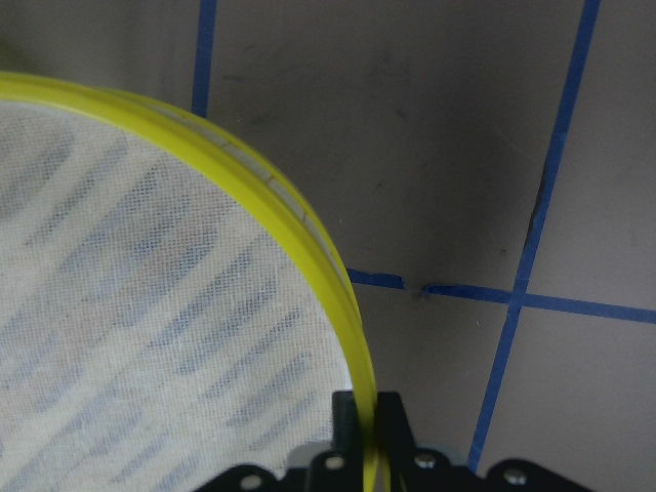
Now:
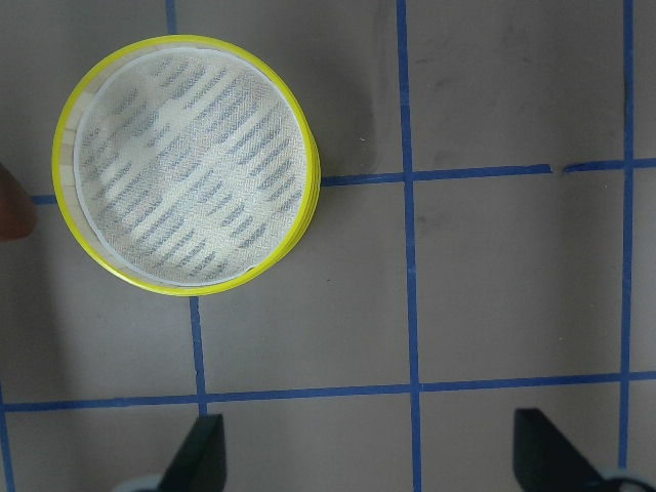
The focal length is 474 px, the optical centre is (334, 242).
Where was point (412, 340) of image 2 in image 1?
hidden
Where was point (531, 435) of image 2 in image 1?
on the gripper
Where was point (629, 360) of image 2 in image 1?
out of view
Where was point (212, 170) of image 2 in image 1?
out of view
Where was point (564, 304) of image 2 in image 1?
hidden
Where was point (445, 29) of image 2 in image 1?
[279, 32]
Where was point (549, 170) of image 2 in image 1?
[401, 285]
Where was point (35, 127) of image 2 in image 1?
out of view
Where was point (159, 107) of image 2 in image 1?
out of view
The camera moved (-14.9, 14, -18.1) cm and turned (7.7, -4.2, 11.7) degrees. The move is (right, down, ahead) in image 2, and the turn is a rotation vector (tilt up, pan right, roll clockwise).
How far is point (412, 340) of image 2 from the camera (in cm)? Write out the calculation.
Same point in image 1: hidden, so can't triangulate
Depth: about 53.2 cm
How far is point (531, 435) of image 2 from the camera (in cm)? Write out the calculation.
Same point in image 1: it moves with the camera, so can't triangulate
Depth: about 13.2 cm
